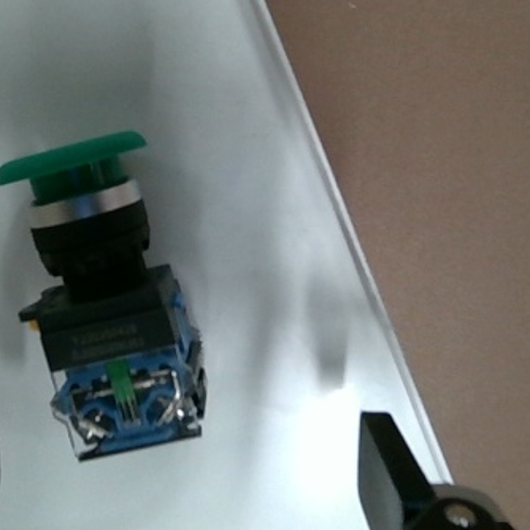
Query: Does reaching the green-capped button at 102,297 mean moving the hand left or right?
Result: left
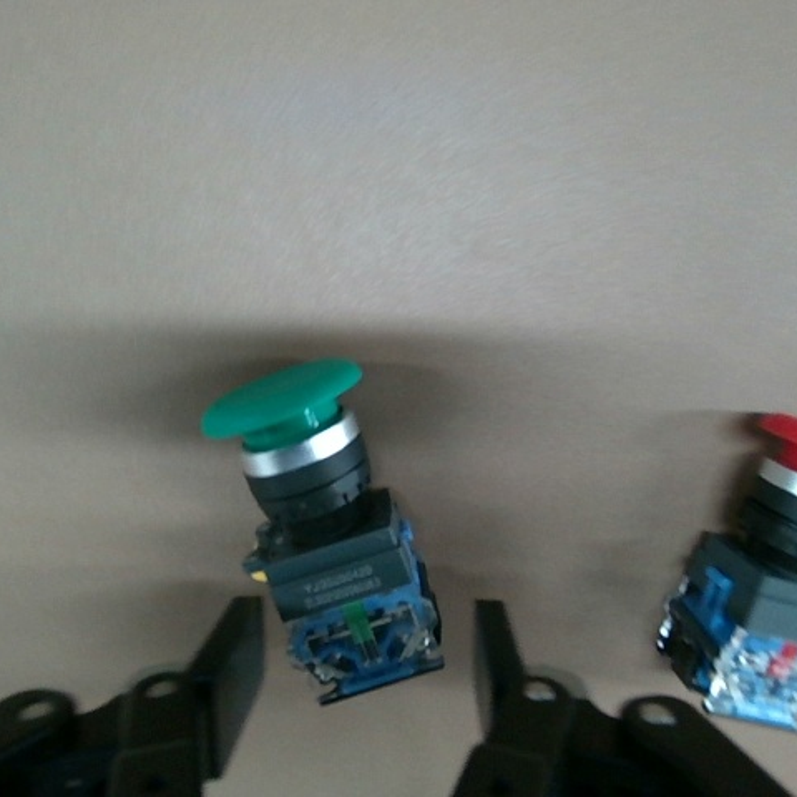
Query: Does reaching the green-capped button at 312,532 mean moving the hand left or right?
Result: left
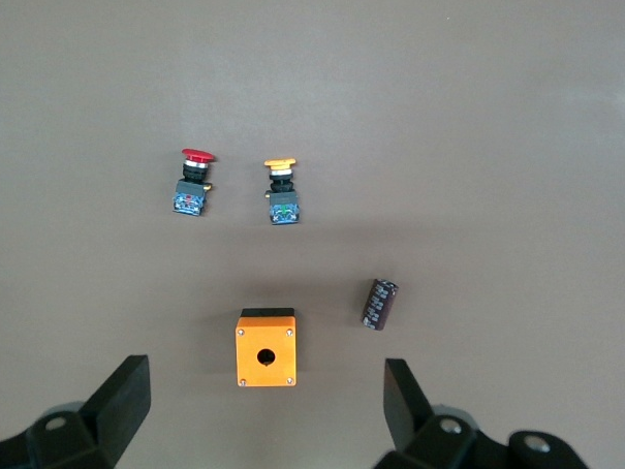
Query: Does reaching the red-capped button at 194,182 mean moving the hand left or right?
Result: left
